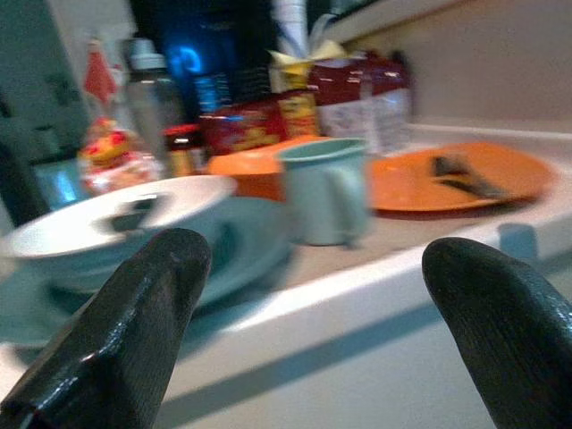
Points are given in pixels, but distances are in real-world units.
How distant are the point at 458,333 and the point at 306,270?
0.632 ft

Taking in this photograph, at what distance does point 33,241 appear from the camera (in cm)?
25.5

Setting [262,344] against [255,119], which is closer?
[262,344]

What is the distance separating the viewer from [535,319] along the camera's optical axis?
0.06 m

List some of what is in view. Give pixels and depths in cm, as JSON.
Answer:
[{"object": "mug", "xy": [326, 189], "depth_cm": 28.4}]

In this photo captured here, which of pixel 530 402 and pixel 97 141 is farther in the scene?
pixel 97 141

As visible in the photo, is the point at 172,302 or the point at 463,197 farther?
the point at 463,197

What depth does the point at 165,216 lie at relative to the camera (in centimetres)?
31.6

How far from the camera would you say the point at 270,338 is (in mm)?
234

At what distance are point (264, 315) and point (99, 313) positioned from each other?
0.18 m

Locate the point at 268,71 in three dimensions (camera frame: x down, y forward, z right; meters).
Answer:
(-0.291, 0.737, -0.042)

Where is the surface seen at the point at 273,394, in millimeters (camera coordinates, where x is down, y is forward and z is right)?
(127, 257, -12)

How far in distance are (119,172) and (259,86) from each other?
0.36 meters

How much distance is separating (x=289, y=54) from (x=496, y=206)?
0.56 metres

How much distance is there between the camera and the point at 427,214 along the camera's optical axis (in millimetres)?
335

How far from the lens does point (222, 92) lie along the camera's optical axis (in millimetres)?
717

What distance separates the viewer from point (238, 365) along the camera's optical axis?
0.23 meters

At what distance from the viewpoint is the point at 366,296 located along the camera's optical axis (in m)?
0.26
